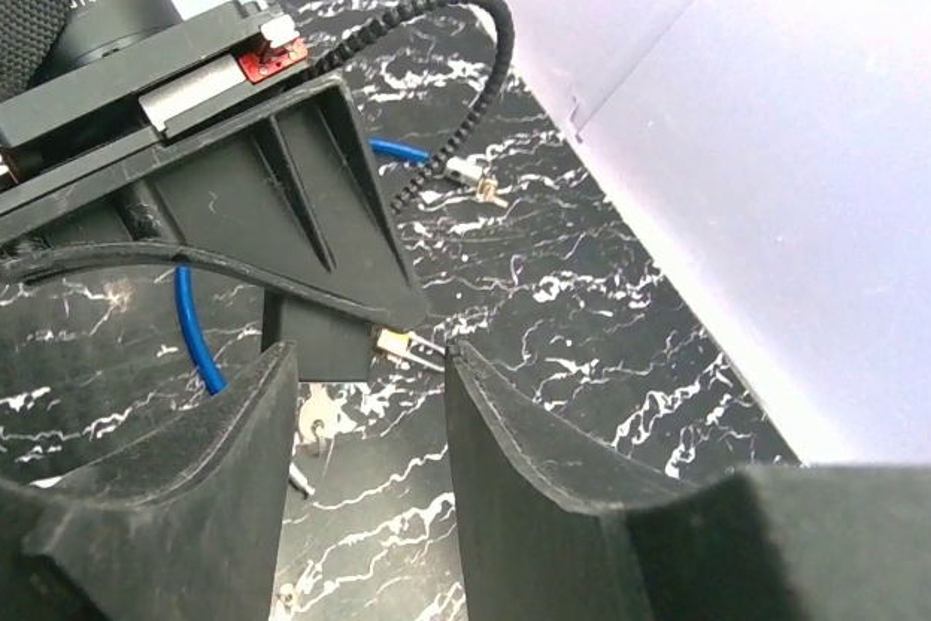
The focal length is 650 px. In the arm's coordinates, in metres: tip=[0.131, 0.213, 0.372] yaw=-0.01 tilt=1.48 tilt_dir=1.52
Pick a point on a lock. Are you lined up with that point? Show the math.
Lock: at (318, 338)
Going straight down, the gripper lands at: (188, 587)
Error right in the picture ≈ -0.001 m
Error up in the picture ≈ 0.025 m
Picture right, in the arm's axes = (cos(yaw), sin(yaw)) = (cos(-0.01), sin(-0.01)) = (1.000, -0.010)
Picture up, in the arm's axes = (-sin(yaw), cos(yaw)) = (0.010, 1.000)
Move = error right × picture right + error up × picture up = -0.001 × (1.000, -0.010) + 0.025 × (0.010, 1.000) = (-0.001, 0.025) m
New position = tip + move = (0.131, 0.213) + (-0.001, 0.025) = (0.130, 0.238) m
Distance to move = √((-0.001)² + 0.025²) = 0.025 m
Lined up (within 0.02 m)? 0.025 ≥ 0.02, so no
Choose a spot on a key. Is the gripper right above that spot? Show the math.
Key: at (318, 418)
Going straight down, the gripper lands at: (188, 587)
Error right in the picture ≈ 0.085 m
Error up in the picture ≈ 0.128 m
Picture right, in the arm's axes = (cos(yaw), sin(yaw)) = (cos(-0.01), sin(-0.01)) = (1.000, -0.010)
Picture up, in the arm's axes = (-sin(yaw), cos(yaw)) = (0.010, 1.000)
Move = error right × picture right + error up × picture up = 0.085 × (1.000, -0.010) + 0.128 × (0.010, 1.000) = (0.086, 0.127) m
New position = tip + move = (0.131, 0.213) + (0.086, 0.127) = (0.217, 0.340) m
Distance to move = √(0.086² + 0.127²) = 0.153 m
Lined up (within 0.02 m)? 0.153 ≥ 0.02, so no
